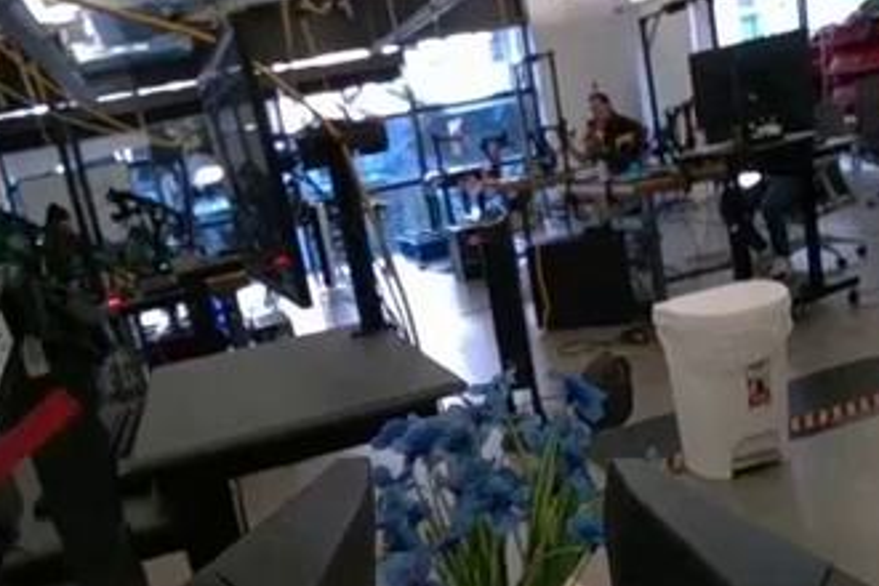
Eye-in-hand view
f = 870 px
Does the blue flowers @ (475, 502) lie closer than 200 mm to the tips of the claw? Nope
